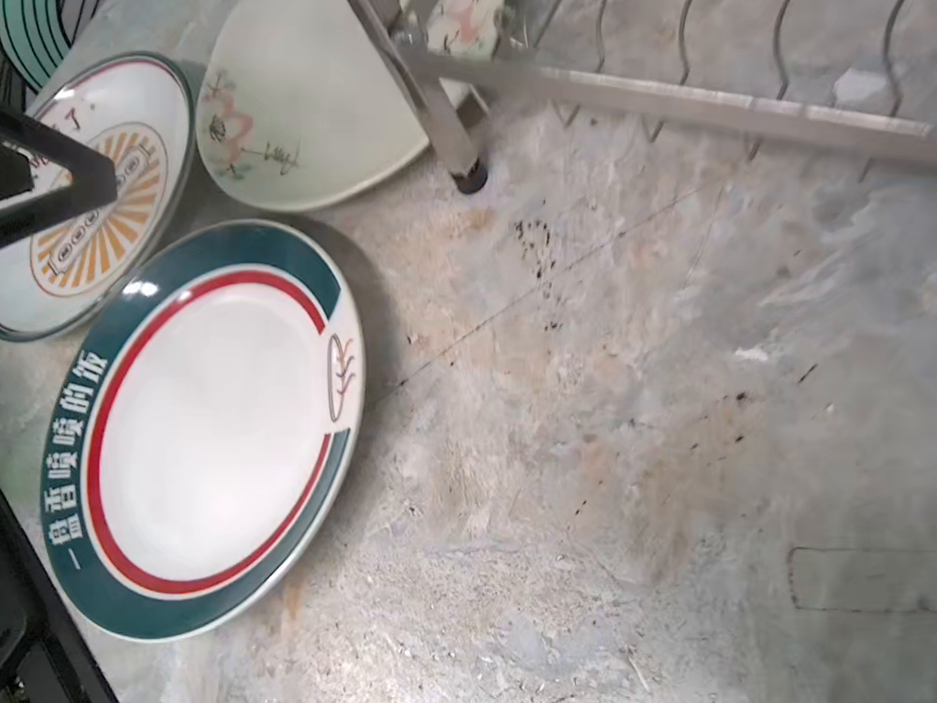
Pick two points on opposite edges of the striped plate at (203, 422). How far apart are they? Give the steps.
Real size ≈ 19.9 cm
Opposite edges: (96, 623), (308, 239)
Apparent size = sqrt((308 - 96)^2 + (623 - 239)^2) = 439 px
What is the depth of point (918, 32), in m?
0.240
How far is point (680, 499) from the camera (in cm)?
22.5
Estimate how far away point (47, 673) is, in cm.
32.0
